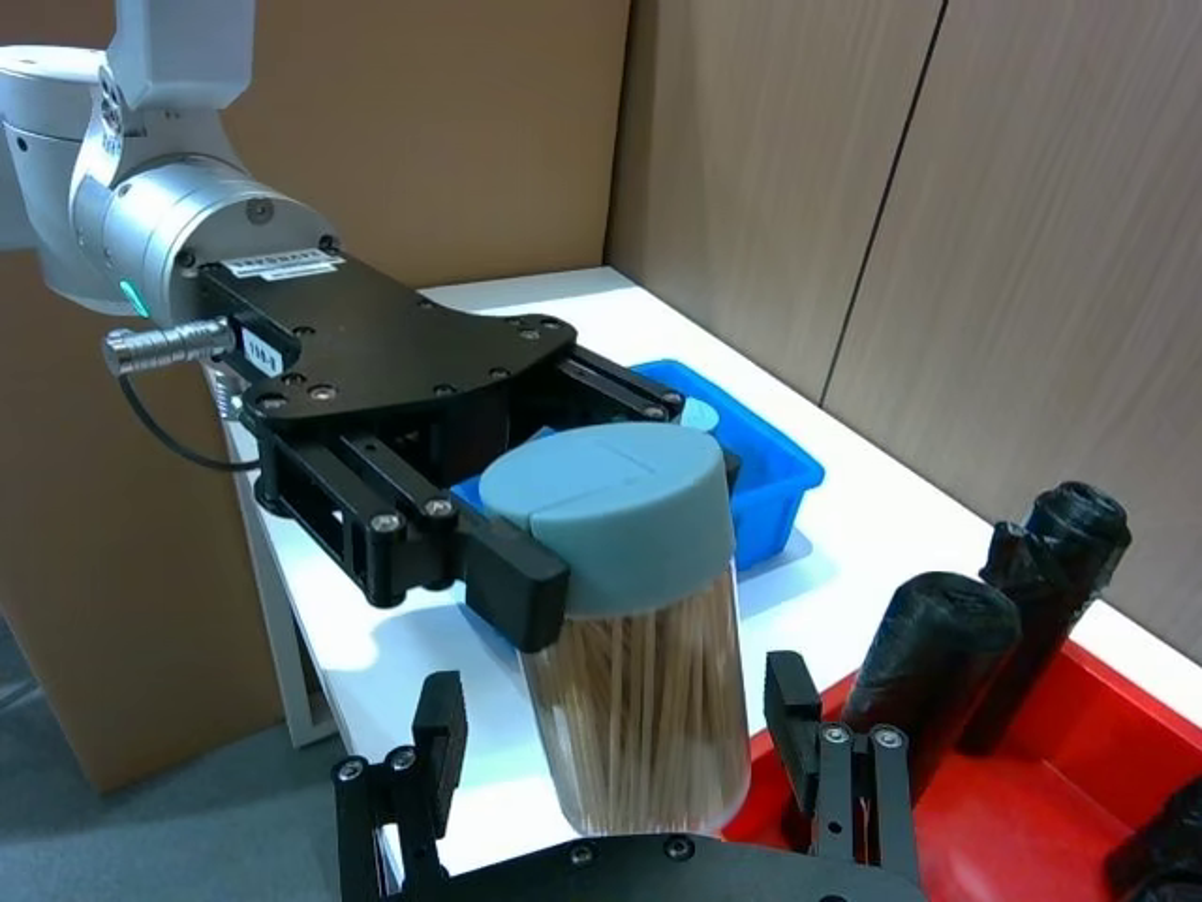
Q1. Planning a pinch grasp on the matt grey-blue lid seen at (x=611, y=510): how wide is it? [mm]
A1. 39 mm

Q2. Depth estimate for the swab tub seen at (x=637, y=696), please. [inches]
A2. 5.6 in

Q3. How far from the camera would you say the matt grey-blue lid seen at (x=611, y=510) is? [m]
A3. 0.128 m

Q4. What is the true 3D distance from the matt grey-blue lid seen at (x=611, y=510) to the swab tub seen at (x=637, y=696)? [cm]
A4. 3.9 cm

